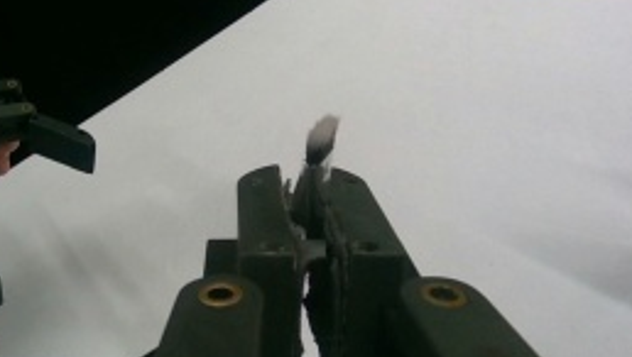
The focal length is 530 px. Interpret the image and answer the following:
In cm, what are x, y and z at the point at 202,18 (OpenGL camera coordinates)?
(-25.9, 36.2, -118.4)

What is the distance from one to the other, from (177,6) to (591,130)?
1000mm

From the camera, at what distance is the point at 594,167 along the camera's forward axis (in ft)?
0.970

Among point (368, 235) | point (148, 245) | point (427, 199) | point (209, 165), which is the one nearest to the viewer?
point (368, 235)

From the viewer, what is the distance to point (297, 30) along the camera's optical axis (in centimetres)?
51.8

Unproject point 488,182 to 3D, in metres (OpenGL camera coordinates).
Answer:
(0.094, -0.002, -0.309)

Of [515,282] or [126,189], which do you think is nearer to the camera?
[515,282]

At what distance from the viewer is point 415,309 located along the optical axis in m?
0.072

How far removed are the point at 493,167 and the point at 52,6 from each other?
0.958 meters

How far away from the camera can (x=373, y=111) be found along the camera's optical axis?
38.8cm

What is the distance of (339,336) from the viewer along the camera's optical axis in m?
0.083

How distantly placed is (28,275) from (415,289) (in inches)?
14.45

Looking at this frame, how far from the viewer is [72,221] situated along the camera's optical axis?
0.396 m

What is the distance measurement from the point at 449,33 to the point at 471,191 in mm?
179

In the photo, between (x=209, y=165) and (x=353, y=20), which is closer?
(x=209, y=165)

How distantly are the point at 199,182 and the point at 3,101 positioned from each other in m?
0.151

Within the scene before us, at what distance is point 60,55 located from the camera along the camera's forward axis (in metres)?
1.019

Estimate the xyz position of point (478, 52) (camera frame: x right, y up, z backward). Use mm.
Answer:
(116, 91, -404)

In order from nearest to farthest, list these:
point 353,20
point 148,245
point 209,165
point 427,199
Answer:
1. point 427,199
2. point 148,245
3. point 209,165
4. point 353,20

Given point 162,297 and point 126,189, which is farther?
point 126,189

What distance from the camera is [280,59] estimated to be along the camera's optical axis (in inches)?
19.09

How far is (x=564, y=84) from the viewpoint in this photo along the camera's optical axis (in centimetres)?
35.1

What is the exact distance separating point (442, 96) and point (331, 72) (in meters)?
0.103
